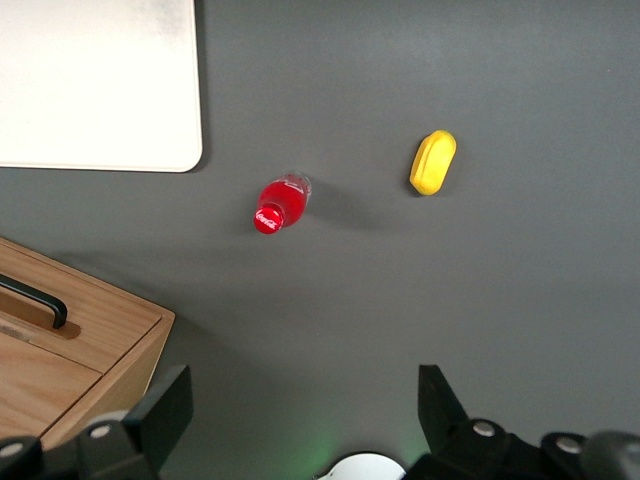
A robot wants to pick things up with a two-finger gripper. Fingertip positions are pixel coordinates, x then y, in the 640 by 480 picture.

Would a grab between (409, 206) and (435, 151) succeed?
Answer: No

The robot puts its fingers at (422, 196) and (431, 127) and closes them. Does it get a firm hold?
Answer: Yes

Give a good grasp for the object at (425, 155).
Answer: [[407, 152], [448, 173]]

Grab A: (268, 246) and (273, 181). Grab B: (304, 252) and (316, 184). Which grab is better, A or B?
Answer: A

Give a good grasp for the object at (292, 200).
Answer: [[241, 197], [305, 223]]

